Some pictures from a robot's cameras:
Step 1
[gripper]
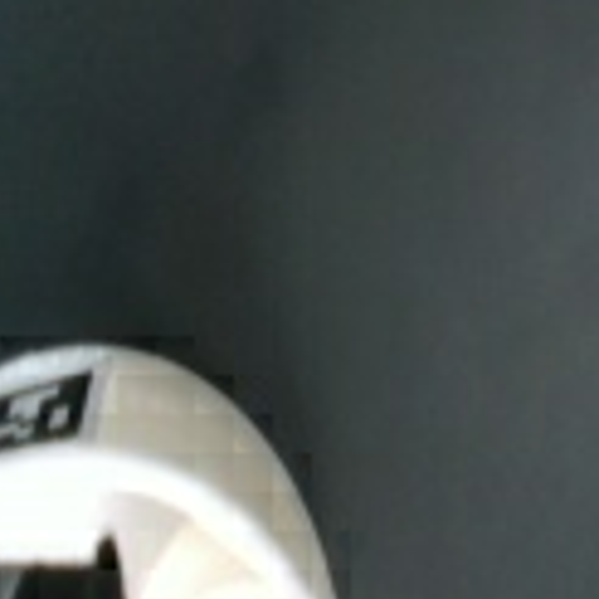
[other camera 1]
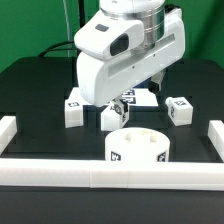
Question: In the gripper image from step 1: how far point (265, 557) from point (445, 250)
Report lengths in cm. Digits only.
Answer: 5.3

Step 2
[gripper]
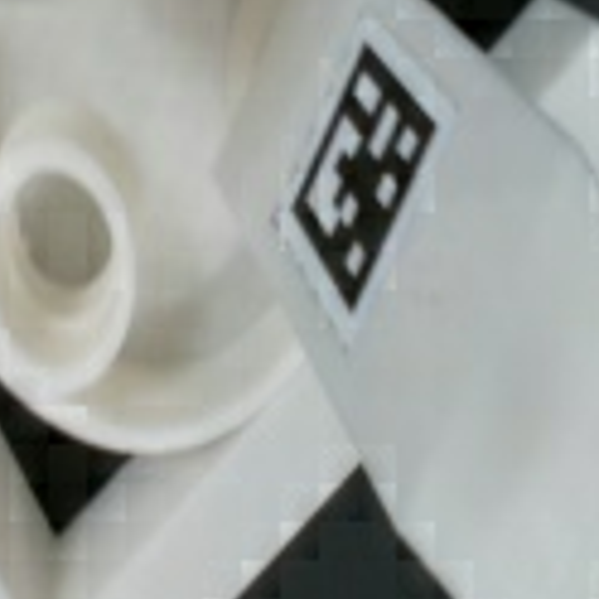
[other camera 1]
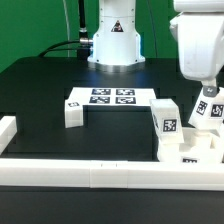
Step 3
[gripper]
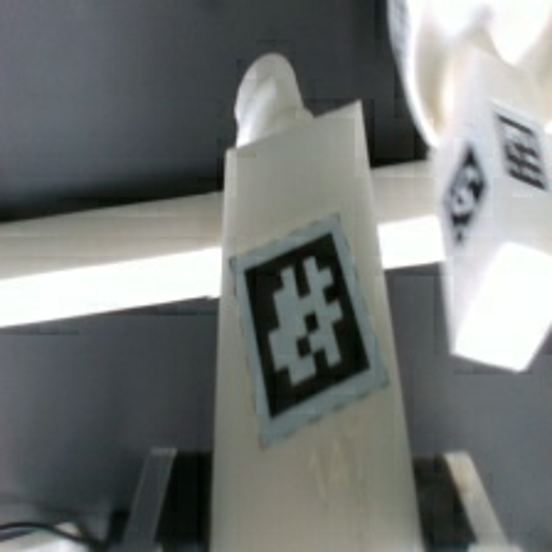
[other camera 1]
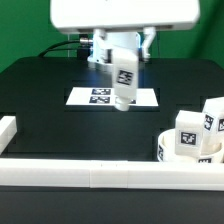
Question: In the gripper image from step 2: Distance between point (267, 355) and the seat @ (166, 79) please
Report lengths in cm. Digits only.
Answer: 4.3

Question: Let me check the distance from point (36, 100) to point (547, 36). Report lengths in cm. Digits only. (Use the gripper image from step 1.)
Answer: 9.5

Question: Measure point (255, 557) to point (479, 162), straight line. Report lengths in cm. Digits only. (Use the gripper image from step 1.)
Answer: 6.3

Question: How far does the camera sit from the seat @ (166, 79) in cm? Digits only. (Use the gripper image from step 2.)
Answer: 17.7

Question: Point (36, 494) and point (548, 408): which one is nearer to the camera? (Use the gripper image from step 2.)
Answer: point (548, 408)

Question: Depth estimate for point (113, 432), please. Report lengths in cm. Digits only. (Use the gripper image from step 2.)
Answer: 16.9

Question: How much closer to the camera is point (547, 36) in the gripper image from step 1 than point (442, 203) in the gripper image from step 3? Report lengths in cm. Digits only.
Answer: 3.7

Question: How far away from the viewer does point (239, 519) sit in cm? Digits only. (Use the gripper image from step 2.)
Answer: 18.0

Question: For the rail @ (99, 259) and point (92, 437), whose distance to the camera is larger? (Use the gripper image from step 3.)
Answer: point (92, 437)

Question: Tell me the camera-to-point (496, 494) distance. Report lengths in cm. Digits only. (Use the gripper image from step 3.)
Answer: 39.8

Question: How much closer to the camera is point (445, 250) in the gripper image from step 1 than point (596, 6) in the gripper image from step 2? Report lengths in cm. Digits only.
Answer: 5.1

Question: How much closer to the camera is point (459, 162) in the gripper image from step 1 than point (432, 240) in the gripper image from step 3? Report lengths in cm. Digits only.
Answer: 7.2

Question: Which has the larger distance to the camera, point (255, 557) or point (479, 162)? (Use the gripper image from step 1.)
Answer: point (479, 162)

